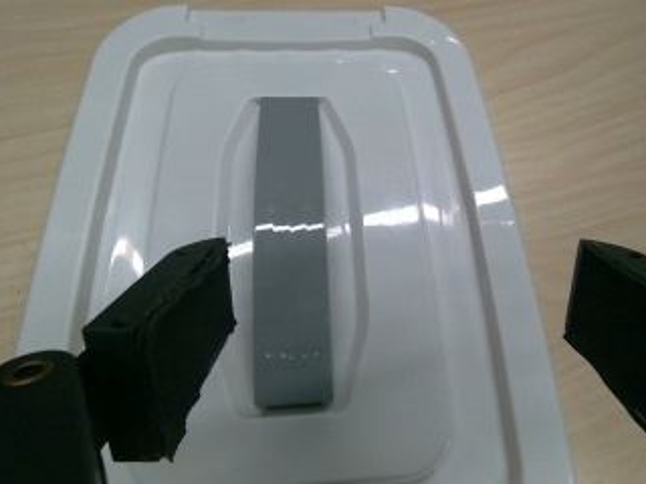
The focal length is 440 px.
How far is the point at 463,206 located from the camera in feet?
0.567

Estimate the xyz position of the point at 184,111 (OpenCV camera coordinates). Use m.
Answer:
(-0.058, -0.055, 0.189)

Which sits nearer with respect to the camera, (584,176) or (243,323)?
(243,323)

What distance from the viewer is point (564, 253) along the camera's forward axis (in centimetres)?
16.9

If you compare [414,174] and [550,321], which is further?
[414,174]

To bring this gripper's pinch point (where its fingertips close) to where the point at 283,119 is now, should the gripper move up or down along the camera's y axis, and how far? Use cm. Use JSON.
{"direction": "up", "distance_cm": 5.6}

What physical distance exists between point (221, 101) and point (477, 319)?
0.453 ft

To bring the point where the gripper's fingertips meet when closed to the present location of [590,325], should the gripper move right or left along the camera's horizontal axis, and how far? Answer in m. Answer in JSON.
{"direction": "right", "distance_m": 0.034}

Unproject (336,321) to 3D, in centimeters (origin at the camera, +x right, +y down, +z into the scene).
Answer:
(0.5, 2.8, 15.7)

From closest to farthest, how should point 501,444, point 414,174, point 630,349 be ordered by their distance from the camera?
point 630,349
point 501,444
point 414,174

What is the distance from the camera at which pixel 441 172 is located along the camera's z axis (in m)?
0.179

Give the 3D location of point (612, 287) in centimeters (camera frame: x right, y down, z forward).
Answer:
(5.5, 0.9, 7.8)

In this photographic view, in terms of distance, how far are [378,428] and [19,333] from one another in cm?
11.9

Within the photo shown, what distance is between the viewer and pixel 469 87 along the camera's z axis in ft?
0.633

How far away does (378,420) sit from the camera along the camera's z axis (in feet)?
0.471

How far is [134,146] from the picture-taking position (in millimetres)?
182

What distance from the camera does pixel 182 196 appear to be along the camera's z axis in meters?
0.173

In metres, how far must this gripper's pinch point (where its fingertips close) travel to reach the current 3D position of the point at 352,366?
0.055

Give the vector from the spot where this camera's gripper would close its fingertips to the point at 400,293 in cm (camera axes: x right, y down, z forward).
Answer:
(0.9, 1.3, 4.8)

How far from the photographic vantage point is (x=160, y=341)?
7.1cm

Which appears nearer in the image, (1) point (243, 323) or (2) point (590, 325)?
(2) point (590, 325)

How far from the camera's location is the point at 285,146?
0.564 ft

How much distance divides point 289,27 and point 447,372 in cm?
16.7

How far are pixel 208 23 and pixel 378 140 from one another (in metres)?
0.098

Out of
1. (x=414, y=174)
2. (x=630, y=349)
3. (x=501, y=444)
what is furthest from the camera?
(x=414, y=174)

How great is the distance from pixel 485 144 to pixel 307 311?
0.105m
